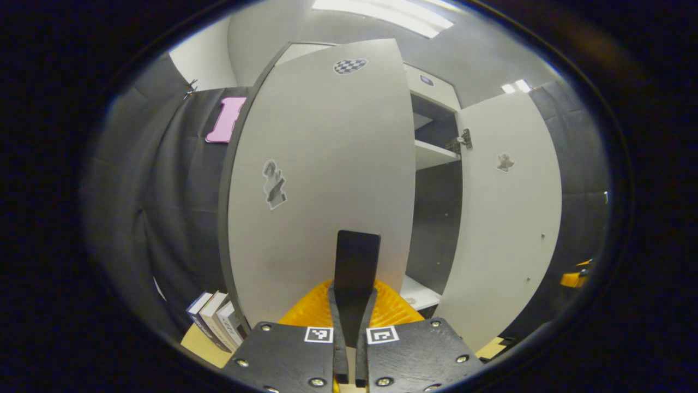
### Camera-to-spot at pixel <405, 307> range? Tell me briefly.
Roughly 8.9 centimeters.

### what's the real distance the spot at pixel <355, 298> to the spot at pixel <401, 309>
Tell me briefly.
Somewhere around 4.2 centimeters.

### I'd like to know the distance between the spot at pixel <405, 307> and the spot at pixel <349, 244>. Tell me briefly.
roughly 6.6 centimeters

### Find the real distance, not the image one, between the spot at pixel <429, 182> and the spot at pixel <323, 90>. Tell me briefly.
Estimated: 47.3 centimeters.

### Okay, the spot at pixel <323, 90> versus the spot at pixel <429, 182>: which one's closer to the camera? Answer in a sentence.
The spot at pixel <323, 90> is closer to the camera.

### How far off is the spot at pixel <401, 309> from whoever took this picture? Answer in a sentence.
It's roughly 8.7 centimeters from the lens.

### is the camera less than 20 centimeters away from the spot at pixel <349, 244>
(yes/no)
yes

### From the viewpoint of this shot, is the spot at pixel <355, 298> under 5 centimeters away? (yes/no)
no

